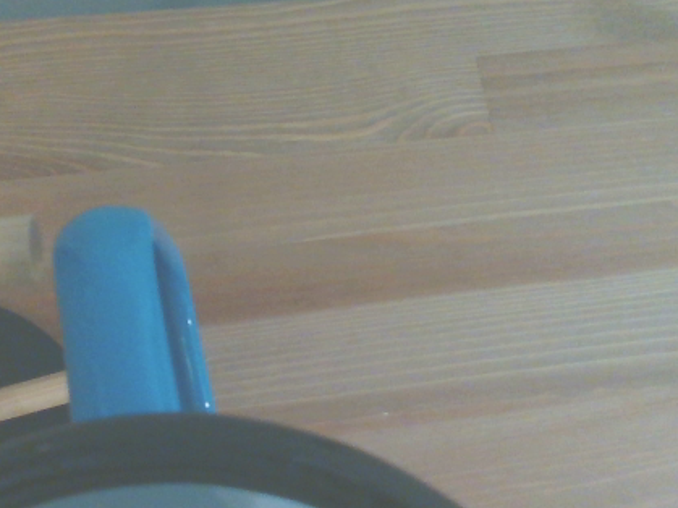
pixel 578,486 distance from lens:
457 mm
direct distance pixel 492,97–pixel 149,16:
183 mm
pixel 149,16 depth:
498 mm
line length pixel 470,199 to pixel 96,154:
187 mm
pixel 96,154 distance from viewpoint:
472 mm
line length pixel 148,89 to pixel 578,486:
279 mm
